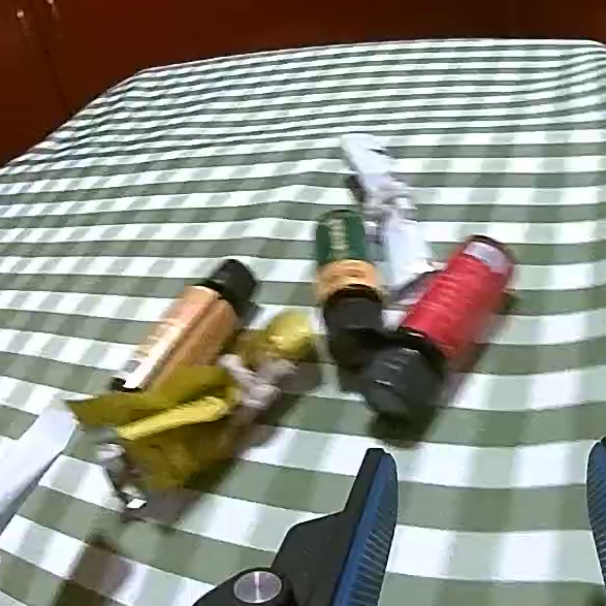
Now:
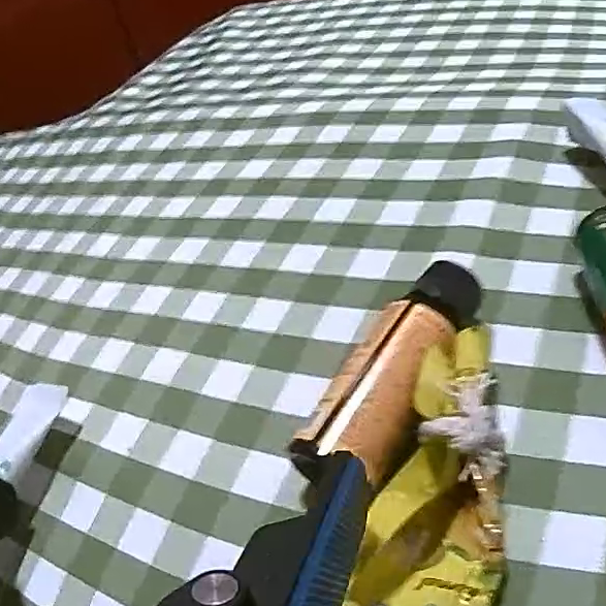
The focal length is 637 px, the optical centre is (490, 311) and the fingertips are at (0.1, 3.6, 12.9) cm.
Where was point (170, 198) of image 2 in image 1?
[60, 230]
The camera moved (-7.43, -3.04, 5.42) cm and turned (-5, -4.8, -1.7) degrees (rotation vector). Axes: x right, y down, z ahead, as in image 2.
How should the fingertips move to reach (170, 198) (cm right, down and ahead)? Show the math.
Same point in image 1: (60, 230)
Lens distortion: too large to triangulate
Depth ≈ 27.1 cm
Right of the camera ≈ -15.1 cm
Down from the camera ≈ -5.4 cm
Offset = (right, down, depth) − fingertips = (-15.1, -5.4, 27.1) − (0.1, 3.6, 12.9) = (-15.2, -9.0, 14.2) cm
Would the fingertips close on that exact spot? no
